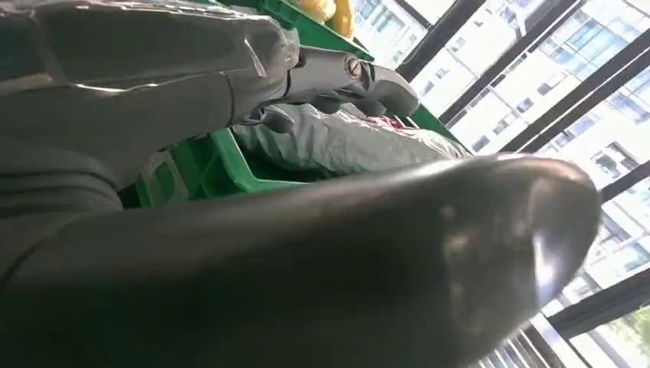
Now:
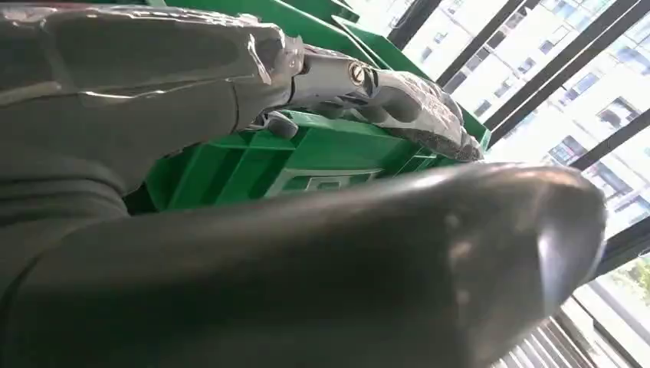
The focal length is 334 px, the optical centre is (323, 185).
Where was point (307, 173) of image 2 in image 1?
hidden
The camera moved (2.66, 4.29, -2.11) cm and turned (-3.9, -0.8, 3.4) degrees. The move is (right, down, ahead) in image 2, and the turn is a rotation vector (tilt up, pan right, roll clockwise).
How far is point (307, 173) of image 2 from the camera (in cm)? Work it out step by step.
Same point in image 1: hidden, so can't triangulate
Depth by eye ≈ 31.6 cm
